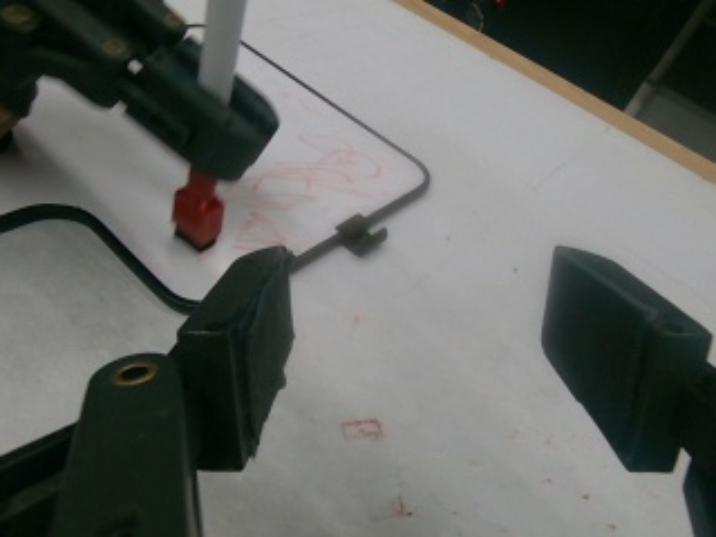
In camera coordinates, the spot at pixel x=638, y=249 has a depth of 11 in.
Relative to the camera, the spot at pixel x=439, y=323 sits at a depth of 8 in.
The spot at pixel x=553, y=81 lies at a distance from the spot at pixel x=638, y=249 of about 10 in.
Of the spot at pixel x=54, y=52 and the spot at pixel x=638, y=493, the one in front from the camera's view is the spot at pixel x=54, y=52.
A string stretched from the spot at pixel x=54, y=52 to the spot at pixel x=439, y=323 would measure 6 in.
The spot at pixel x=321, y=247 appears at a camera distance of 8 in.
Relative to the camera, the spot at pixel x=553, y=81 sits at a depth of 19 in.
